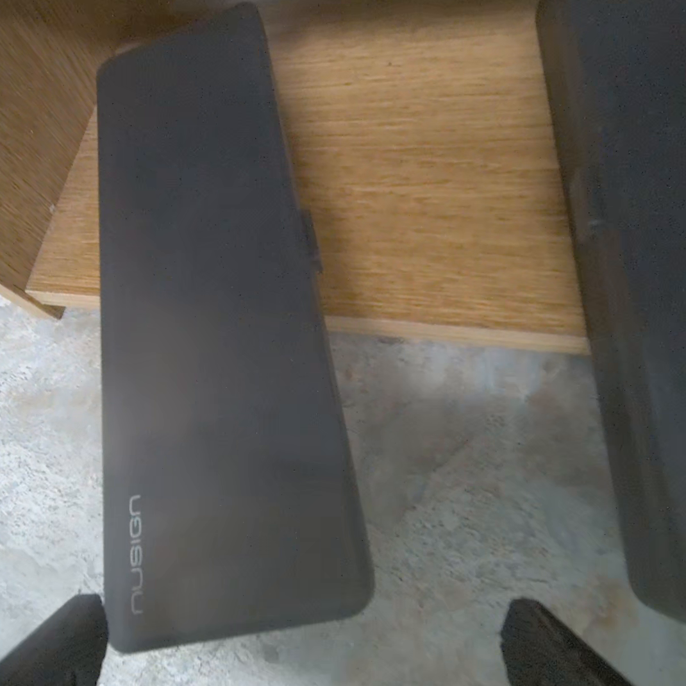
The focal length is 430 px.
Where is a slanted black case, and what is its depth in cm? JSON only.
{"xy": [213, 310], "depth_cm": 13.2}
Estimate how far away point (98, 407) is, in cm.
19.0
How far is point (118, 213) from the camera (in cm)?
15.0
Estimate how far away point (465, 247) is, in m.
0.147
